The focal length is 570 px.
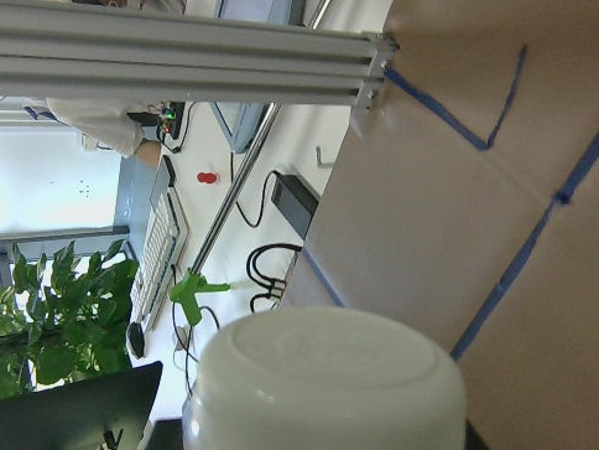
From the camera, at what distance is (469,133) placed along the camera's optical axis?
479mm

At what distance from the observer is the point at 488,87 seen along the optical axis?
1.508ft

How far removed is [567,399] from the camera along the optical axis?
0.423 meters

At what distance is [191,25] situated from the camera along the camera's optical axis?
0.437 meters

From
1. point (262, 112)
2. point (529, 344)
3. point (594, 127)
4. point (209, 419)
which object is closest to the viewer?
point (209, 419)

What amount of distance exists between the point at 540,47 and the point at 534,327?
206mm

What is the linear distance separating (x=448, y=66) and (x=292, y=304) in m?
0.365

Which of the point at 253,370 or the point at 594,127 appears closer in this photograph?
the point at 253,370

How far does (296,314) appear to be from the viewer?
14.6 centimetres

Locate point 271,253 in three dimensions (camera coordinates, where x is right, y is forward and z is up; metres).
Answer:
(-0.043, 0.869, -0.043)

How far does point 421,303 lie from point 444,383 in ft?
1.407

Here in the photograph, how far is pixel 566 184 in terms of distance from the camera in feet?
1.351

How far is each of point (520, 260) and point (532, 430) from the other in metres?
0.132

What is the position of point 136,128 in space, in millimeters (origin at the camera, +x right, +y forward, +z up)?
(-460, 1600, 273)

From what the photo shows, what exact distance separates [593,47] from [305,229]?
1.476ft

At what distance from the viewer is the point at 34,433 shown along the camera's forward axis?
3.128ft

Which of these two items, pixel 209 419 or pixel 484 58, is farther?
pixel 484 58

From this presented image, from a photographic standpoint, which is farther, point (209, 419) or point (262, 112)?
point (262, 112)

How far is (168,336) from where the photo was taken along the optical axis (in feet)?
4.479

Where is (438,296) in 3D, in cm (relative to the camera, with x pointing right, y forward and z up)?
(12.5, 52.2, -6.5)

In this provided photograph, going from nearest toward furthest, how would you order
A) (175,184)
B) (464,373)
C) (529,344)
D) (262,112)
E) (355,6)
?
(529,344) < (464,373) < (355,6) < (262,112) < (175,184)

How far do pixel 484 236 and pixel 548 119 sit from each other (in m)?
0.105

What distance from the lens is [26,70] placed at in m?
0.393
